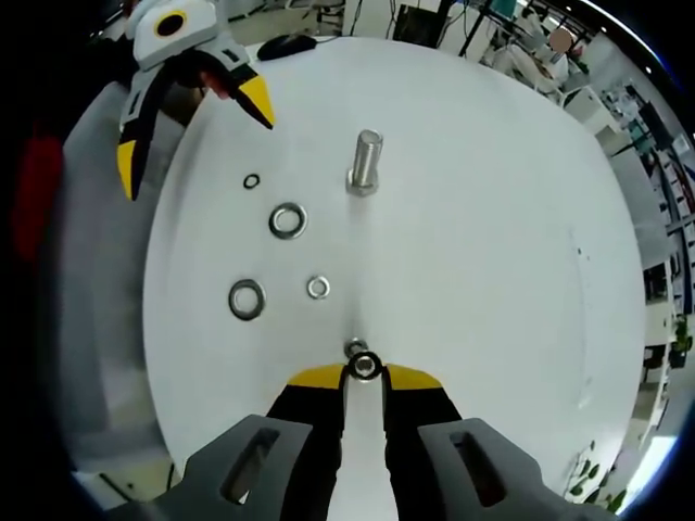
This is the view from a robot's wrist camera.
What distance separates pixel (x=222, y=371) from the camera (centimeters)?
16.4 cm
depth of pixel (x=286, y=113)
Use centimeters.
22.9 cm
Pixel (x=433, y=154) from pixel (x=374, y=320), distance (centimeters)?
19.5 cm
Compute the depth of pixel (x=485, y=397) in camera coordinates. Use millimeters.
180 mm
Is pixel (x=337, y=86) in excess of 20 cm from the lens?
yes
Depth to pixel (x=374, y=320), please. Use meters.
0.188 m
